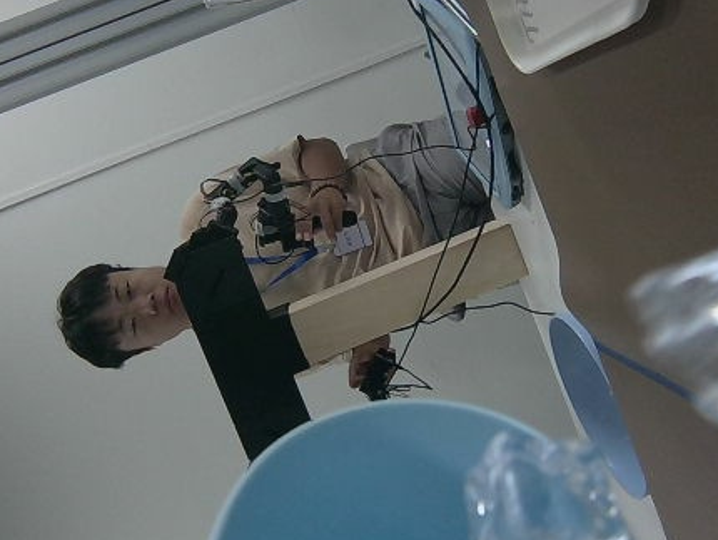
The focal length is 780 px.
Which one is more distant from the lens: point <717, 532> or point <299, 109>? point <299, 109>
What depth would a depth sensor at the camera report for point <677, 340>? Round it. 0.50 meters
in the picture how much farther away point <595, 432> is than point <541, 40>
Round it. 0.38 meters
Between point <274, 168> and point <276, 126>, what's closest to the camera? point <274, 168>
Please compute the straight-line distance between point <541, 40> and point <299, 109>. Round it. 2.08 meters
